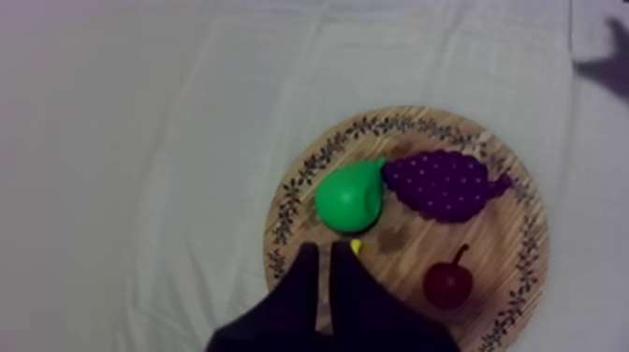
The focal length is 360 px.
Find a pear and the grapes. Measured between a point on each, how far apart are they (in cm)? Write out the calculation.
Pear: pixel (349, 196), depth ~ 36.3 cm
Grapes: pixel (440, 185), depth ~ 34.0 cm
Offset in the image plane ~ 8.8 cm
Depth offset = 36.3 - 34.0 = 2.3 cm
Total distance = sqrt(offset in the image plane**2 + depth offset**2) = sqrt(8.8**2 + 2.3**2) = 9.1 cm
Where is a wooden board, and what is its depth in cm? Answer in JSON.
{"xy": [496, 243], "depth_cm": 34.9}
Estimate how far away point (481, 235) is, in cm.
35.8
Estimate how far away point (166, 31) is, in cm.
49.5
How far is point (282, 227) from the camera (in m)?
0.436
